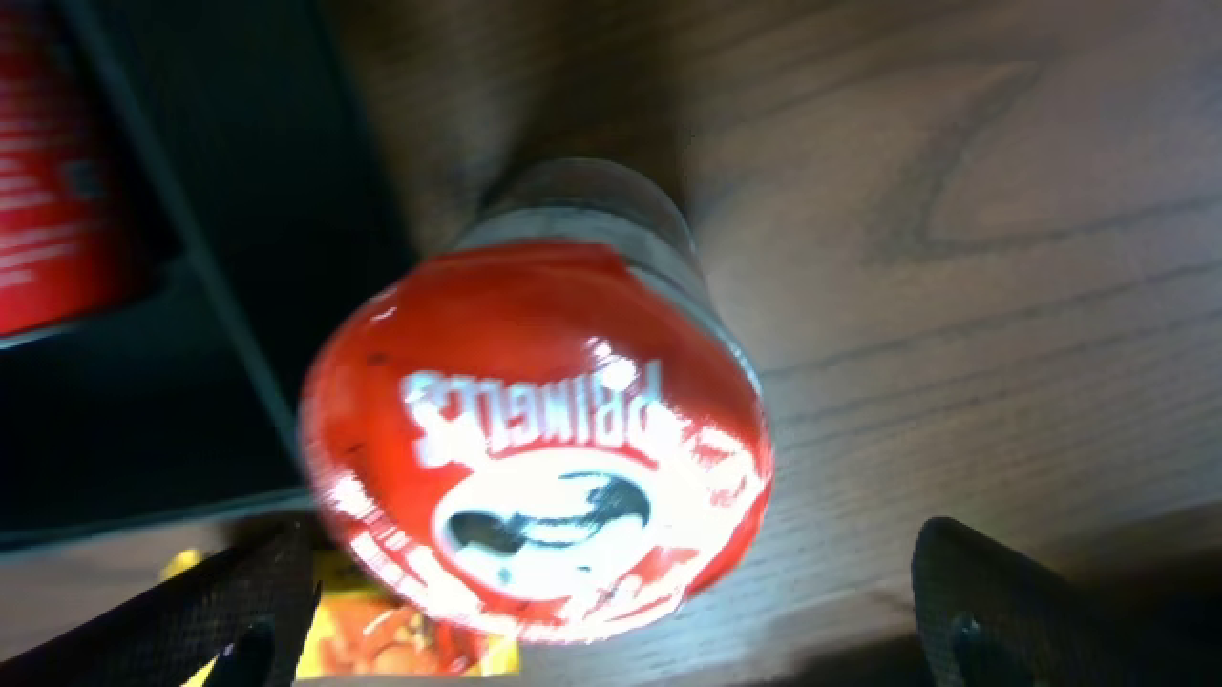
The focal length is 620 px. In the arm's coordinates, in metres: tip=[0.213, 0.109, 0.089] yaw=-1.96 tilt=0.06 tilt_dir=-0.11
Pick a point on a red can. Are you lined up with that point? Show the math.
Red can: at (537, 445)
Where the gripper would land: (604, 567)
Error right in the picture ≈ -0.009 m
Error up in the picture ≈ 0.024 m
Picture right, in the arm's axes = (cos(yaw), sin(yaw)) = (cos(-1.96), sin(-1.96)) = (-0.379, -0.925)
Picture up, in the arm's axes = (-sin(yaw), cos(yaw)) = (0.925, -0.379)
Move = error right × picture right + error up × picture up = -0.009 × (-0.379, -0.925) + 0.024 × (0.925, -0.379) = (0.026, -0.001) m
New position = tip + move = (0.213, 0.109) + (0.026, -0.001) = (0.239, 0.108) m
Length of the move = √(0.026² + (-0.001)²) = 0.026 m
Lined up (within 0.02 m)? 0.026 ≥ 0.02, so no
